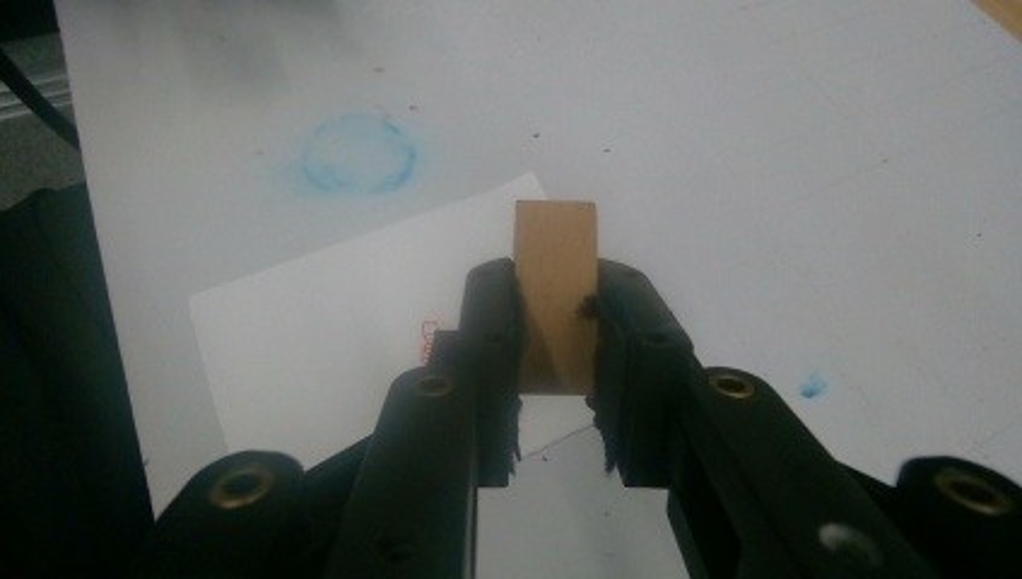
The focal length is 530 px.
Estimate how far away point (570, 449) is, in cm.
18.2
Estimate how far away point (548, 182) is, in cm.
23.2
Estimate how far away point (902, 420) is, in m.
0.200
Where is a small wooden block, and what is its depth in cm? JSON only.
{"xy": [555, 223], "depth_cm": 9.7}
